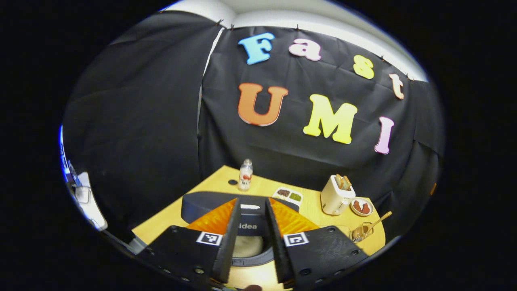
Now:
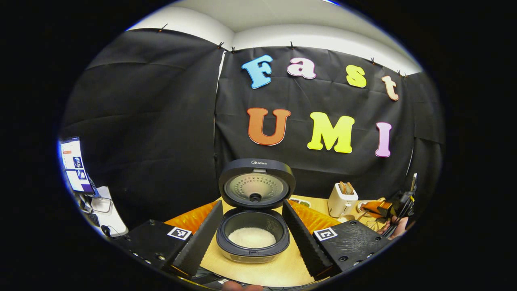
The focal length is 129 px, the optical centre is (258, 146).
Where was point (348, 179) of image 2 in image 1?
[344, 171]
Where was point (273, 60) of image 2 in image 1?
[274, 38]
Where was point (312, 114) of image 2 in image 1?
[311, 97]
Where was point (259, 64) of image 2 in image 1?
[259, 40]
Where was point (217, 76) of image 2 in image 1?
[210, 50]
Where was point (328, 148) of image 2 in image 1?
[325, 135]
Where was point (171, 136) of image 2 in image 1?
[151, 111]
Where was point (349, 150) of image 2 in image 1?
[348, 141]
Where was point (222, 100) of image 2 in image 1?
[213, 74]
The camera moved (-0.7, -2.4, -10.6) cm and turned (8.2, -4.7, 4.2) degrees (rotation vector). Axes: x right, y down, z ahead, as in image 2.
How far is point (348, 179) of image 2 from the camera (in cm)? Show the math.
Same point in image 1: (344, 171)
Lens distortion: too large to triangulate
Estimated depth: about 76.6 cm
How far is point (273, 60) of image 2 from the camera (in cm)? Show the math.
Same point in image 1: (274, 38)
Lens distortion: too large to triangulate
Estimated depth: about 84.1 cm
